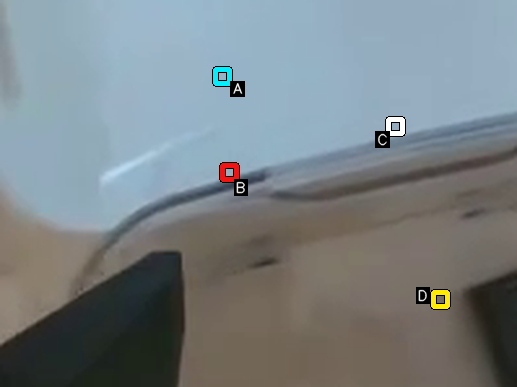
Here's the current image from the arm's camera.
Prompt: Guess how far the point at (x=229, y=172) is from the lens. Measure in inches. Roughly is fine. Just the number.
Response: 11

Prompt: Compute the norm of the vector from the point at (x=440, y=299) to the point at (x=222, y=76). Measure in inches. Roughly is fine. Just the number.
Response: 4

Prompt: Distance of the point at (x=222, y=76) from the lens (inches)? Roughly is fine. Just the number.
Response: 11

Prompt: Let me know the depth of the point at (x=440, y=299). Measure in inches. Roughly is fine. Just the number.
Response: 11

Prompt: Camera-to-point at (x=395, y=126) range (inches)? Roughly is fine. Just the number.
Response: 11

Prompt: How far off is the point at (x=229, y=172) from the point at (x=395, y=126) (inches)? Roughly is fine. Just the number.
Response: 2

